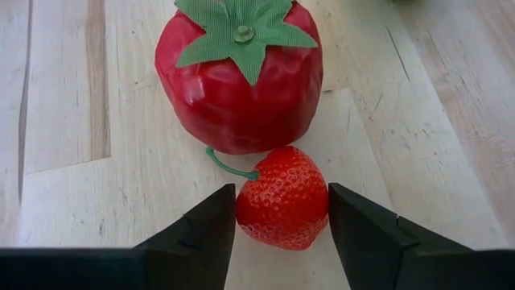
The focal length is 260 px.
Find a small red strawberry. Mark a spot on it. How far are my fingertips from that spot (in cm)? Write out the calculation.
Where the fingertips would meet: pixel (283, 193), depth ≈ 11.0 cm
Small red strawberry: pixel (283, 197), depth ≈ 9.3 cm
Forward = object depth - fingertip depth = 9.3 - 11.0 = -1.7 cm
Right of the fingertips ≈ -0.2 cm
Down from the fingertips ≈ -0.1 cm
Total distance = √(forward² + right² + down²) = √((-1.7)² + (-0.2)² + (-0.1)²) = 1.7 cm
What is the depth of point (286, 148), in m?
0.104
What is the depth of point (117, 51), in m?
0.151
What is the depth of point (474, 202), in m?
0.125
